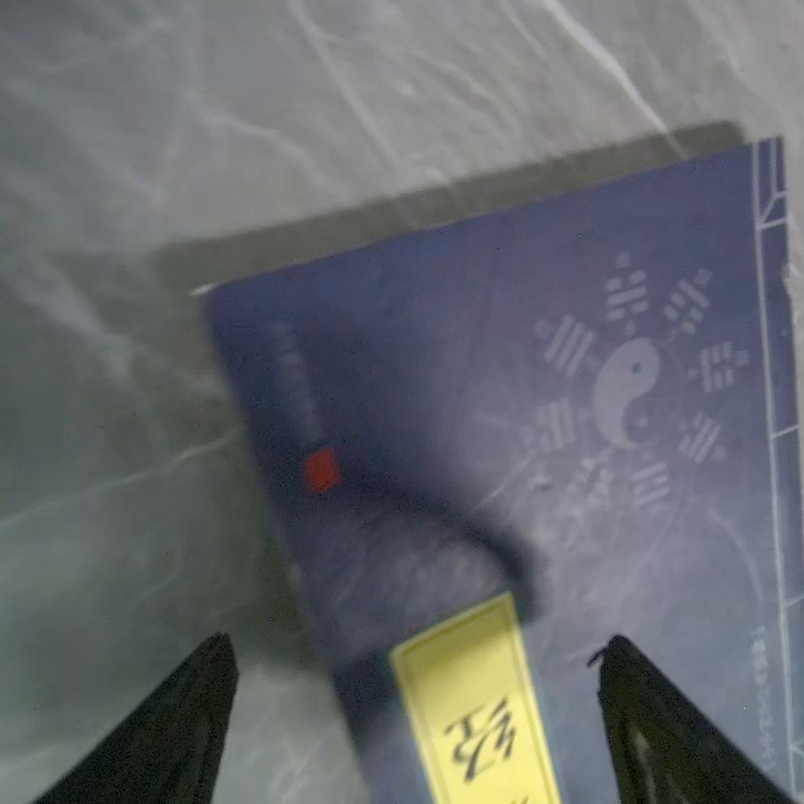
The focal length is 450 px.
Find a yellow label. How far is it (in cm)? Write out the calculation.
Pixel: (462, 671)
Endpoints: (412, 726), (535, 697)
Span in pixels = sqrt((535 - 412)^2 + (726 - 697)^2) = 126 px
Real span ≈ 3.0 cm
Depth = focal length * real span / span in pixels = 450 * 3.0 / 126 = 10.7 cm
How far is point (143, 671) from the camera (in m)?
0.098
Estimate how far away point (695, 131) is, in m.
0.103
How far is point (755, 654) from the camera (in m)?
0.126
